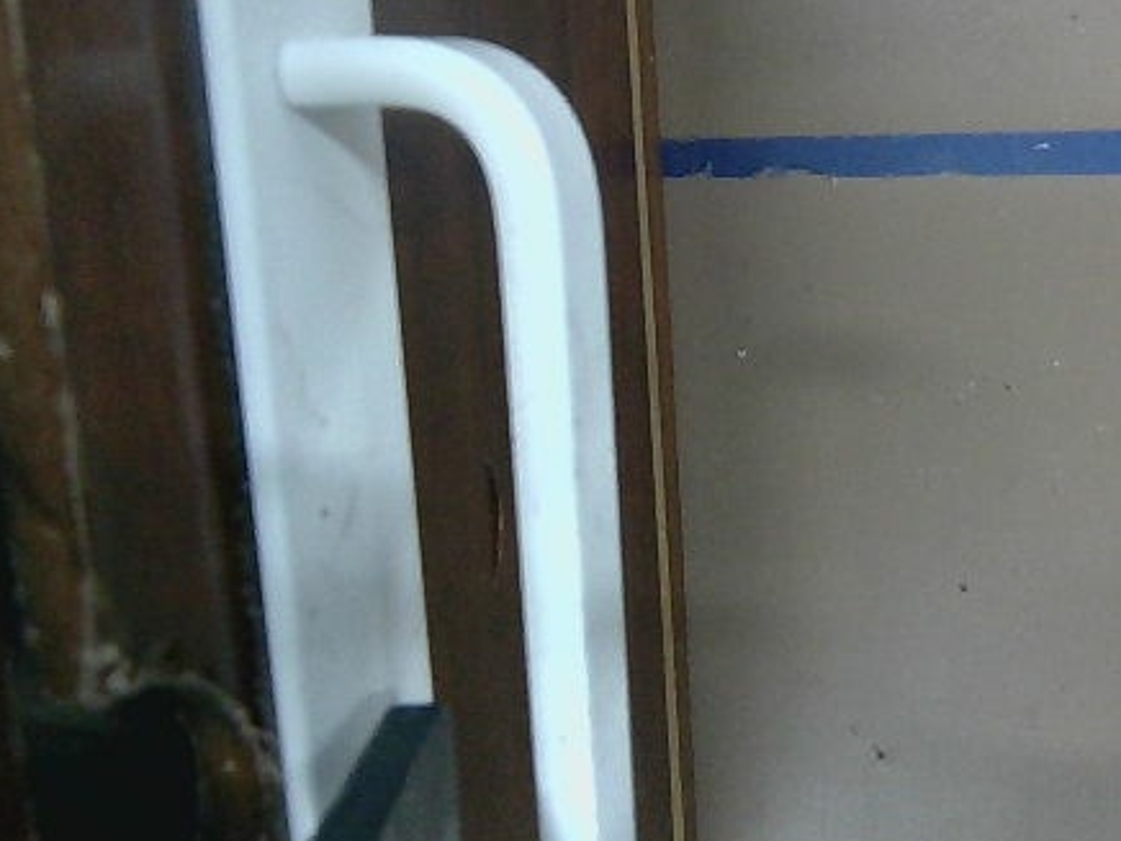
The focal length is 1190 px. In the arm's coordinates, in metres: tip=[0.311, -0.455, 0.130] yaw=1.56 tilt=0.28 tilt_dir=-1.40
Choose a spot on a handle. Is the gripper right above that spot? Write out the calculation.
Handle: pixel (299, 78)
Going straight down, the gripper lands at: (923, 452)
Error right in the image: about -0.048 m
Error up in the image: about 0.085 m
Image right, in the arm's axes = (cos(yaw), sin(yaw)) = (cos(1.56), sin(1.56)) = (0.011, 1.000)
Image up, in the arm's axes = (-sin(yaw), cos(yaw)) = (-1.000, 0.011)
Move = error right * image right + error up * image up = -0.048 * (0.011, 1.000) + 0.085 * (-1.000, 0.011) = (-0.086, -0.047) m
Target = tip + move = (0.311, -0.455) + (-0.086, -0.047) = (0.225, -0.502) m
Length of the move = sqrt((-0.086)^2 + (-0.047)^2) = 0.098 m
Lined up (within 0.02 m)? 0.098 >= 0.02, so no
